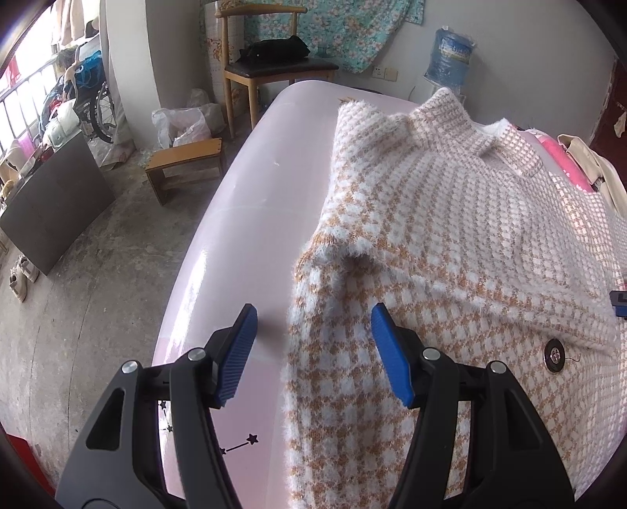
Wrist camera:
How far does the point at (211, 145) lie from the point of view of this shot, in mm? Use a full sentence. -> The point at (211, 145) has a depth from the camera of 731 millimetres.
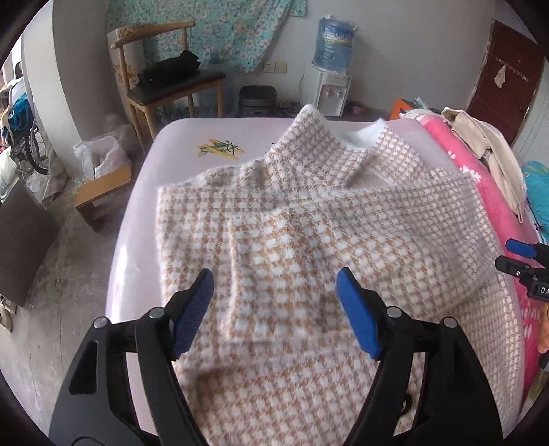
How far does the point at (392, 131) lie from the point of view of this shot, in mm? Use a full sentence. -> The point at (392, 131) has a depth from the camera of 289 millimetres.
